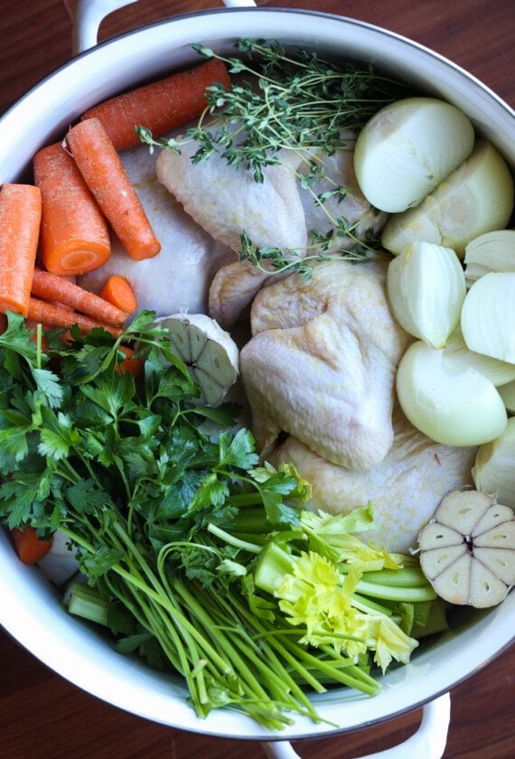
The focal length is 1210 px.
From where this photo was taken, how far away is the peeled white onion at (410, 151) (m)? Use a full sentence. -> The distance from the camera to the peeled white onion at (410, 151) is 0.666 meters.
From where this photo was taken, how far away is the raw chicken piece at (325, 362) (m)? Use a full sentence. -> The distance from the camera to the raw chicken piece at (325, 362) is 0.685 meters.
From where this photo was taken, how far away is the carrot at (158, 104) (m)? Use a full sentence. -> The distance from the camera to the carrot at (158, 104) is 0.711 meters.
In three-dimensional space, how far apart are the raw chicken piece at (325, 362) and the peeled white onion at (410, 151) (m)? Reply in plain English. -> Straight-line distance, the raw chicken piece at (325, 362) to the peeled white onion at (410, 151): 0.126 meters.
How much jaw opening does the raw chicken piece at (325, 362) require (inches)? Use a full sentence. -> The real width of the raw chicken piece at (325, 362) is roughly 3.5 inches.
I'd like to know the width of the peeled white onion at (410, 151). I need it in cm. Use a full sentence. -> Width-wise, the peeled white onion at (410, 151) comes in at 7.0 centimeters.
